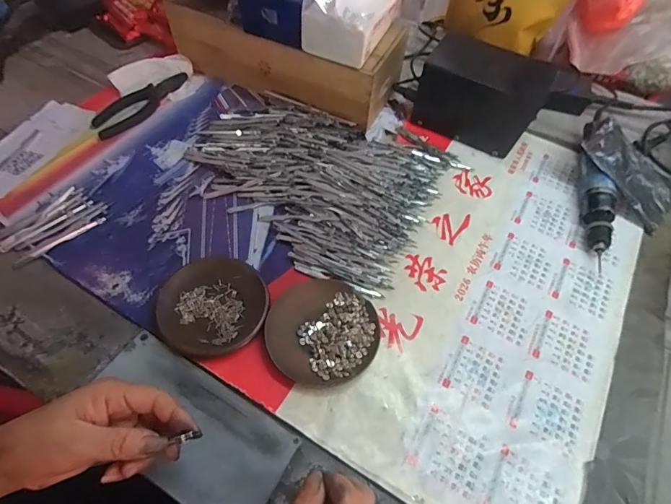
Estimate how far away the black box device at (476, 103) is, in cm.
56.8
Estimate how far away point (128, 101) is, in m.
0.595
